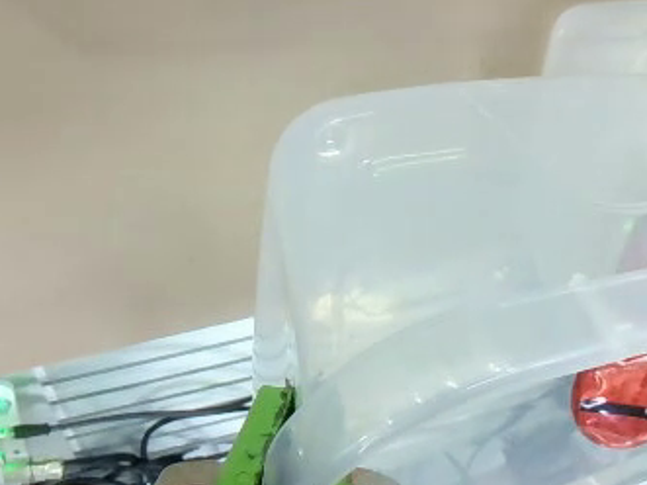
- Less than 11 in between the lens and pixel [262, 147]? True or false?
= False
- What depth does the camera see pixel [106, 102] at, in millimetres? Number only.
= 336
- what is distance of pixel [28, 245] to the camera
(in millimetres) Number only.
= 371
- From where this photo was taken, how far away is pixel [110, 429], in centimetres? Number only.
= 69.2
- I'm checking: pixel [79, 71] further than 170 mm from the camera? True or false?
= True
